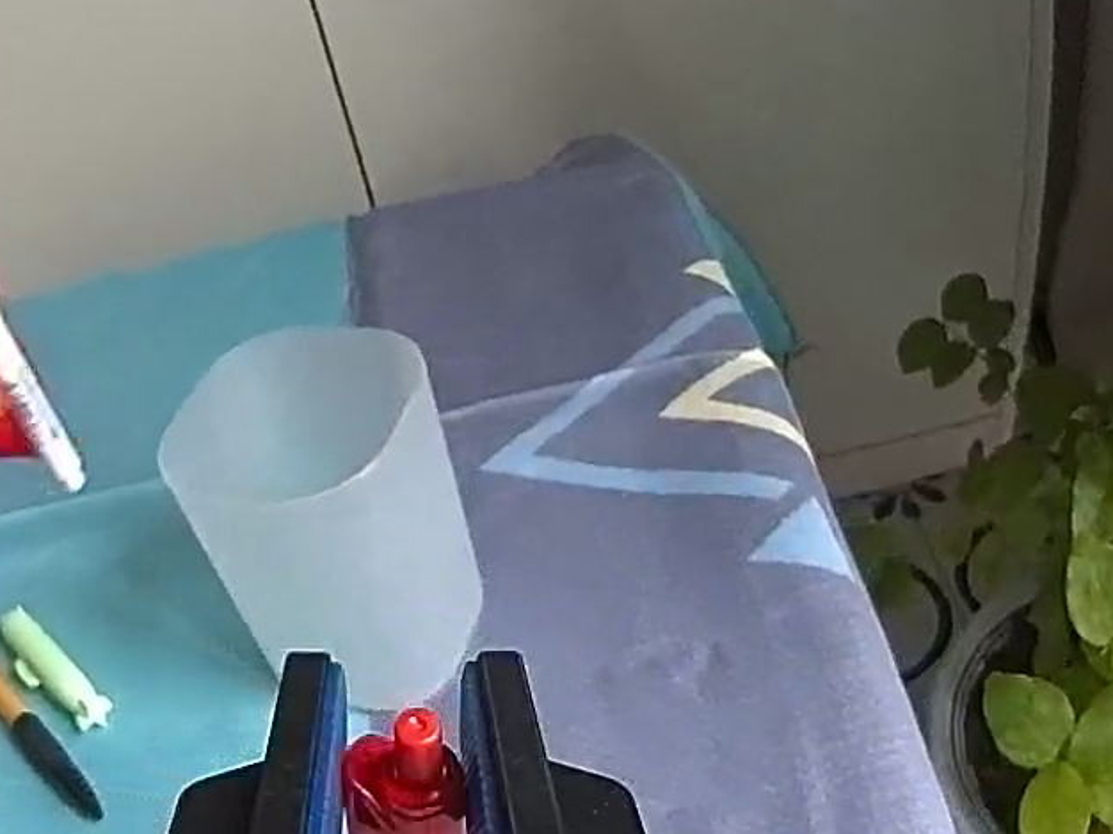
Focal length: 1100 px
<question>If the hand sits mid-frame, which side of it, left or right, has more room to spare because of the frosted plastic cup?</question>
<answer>right</answer>
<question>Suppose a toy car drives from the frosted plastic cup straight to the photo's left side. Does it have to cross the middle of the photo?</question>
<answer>no</answer>
